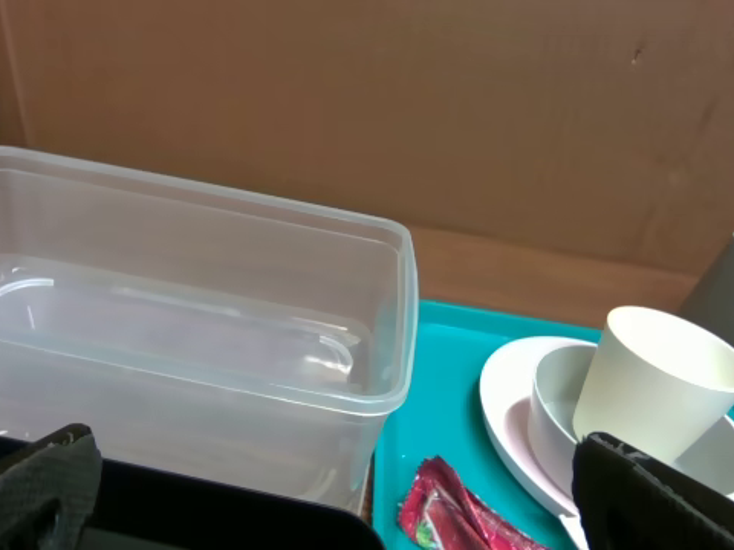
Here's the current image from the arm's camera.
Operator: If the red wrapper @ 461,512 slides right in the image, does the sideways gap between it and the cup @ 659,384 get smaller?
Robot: yes
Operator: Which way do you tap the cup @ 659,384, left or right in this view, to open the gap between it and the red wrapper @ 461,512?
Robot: right
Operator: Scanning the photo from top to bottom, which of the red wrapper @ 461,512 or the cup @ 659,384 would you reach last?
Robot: the red wrapper
